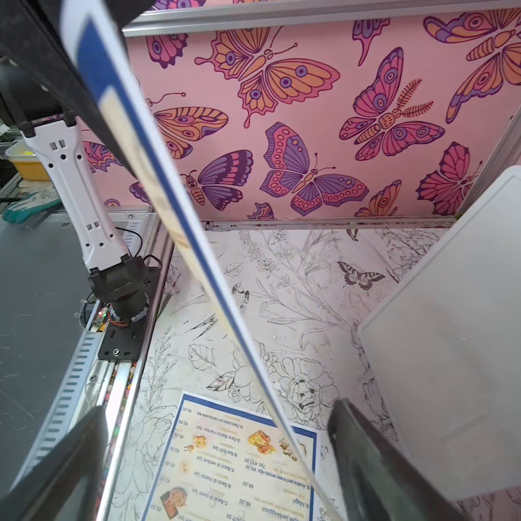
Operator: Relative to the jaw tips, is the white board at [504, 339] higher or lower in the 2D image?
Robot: In the 2D image, the white board at [504, 339] appears higher than the jaw tips.
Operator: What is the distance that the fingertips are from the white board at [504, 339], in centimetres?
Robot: 34.8 cm away.
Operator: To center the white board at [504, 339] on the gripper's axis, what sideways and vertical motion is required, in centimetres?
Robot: Shift 28.3 cm right and 11.4 cm down.
